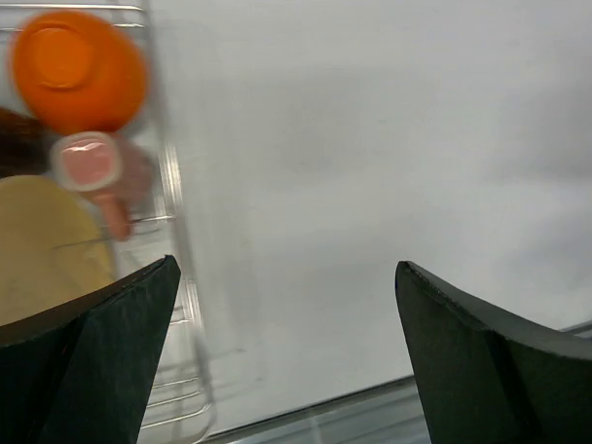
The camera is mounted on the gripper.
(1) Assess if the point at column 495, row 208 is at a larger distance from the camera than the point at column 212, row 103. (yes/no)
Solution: Yes
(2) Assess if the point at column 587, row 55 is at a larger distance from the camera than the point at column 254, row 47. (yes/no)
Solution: Yes
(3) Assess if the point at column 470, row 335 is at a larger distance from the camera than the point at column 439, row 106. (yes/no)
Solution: No
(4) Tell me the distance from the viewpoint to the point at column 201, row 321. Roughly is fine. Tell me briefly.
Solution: Estimated at 423 millimeters.
